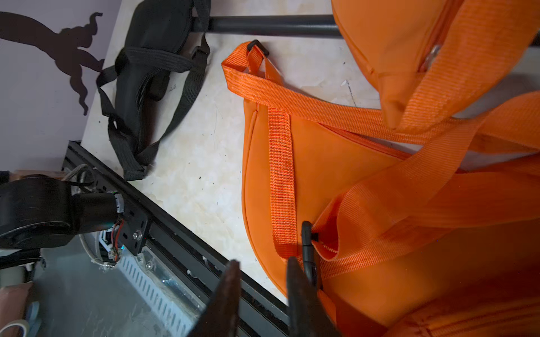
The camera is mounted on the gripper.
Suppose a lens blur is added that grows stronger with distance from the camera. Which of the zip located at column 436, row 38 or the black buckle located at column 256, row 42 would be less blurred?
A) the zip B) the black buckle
A) the zip
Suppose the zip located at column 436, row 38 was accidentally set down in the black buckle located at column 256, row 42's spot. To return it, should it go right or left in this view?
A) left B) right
B) right
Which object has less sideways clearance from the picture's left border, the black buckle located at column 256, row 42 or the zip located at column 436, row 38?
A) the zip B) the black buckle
B) the black buckle
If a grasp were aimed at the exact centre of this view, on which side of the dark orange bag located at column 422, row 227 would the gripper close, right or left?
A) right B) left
B) left
